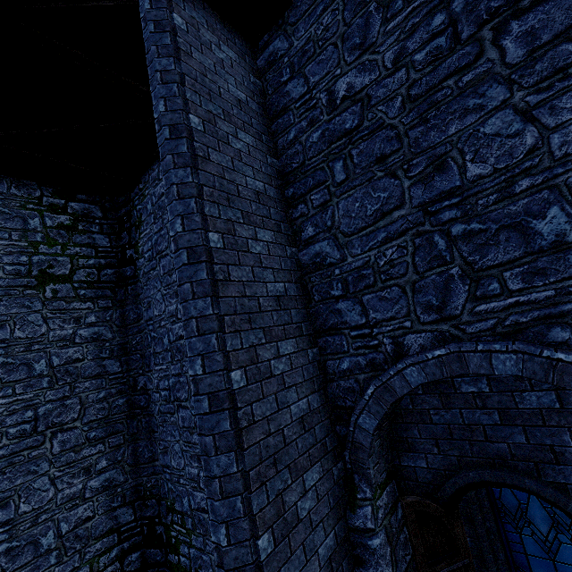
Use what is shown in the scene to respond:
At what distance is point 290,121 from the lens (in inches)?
176

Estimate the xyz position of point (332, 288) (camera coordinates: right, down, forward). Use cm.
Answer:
(65, 3, 395)

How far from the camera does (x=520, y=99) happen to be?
2.70 meters

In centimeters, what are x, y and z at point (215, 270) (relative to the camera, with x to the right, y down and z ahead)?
(-75, -17, 305)

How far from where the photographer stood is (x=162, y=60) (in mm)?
3461

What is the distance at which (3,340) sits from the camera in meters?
6.11

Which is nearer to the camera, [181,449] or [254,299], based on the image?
[254,299]

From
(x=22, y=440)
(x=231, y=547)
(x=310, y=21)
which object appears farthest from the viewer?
(x=22, y=440)

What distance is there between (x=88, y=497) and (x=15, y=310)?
452cm

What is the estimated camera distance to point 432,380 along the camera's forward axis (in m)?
3.07

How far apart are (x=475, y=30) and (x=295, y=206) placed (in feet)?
8.88

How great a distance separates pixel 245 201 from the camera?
12.2 ft

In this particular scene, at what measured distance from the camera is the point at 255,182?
400 centimetres

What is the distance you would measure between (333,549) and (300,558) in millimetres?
609

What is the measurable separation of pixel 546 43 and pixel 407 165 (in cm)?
144

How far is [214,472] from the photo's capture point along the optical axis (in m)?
2.65

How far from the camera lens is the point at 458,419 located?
357 cm

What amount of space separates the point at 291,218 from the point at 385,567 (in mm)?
4576

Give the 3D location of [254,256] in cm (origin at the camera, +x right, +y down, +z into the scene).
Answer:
(-40, -37, 358)

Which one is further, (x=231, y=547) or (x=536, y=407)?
(x=536, y=407)

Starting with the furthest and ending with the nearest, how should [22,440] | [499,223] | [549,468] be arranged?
[22,440]
[549,468]
[499,223]

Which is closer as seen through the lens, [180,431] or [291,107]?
[291,107]

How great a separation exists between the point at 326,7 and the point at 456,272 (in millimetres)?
4146
